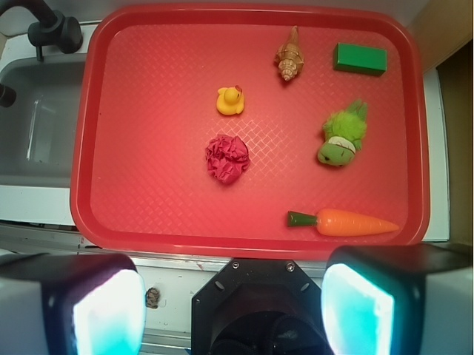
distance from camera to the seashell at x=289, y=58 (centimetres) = 26.9
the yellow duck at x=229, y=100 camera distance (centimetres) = 27.0
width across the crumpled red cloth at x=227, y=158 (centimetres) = 5.0
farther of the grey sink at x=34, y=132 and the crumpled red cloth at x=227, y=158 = grey sink
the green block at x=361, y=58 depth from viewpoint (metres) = 0.278
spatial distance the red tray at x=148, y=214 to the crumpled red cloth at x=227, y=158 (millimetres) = 113
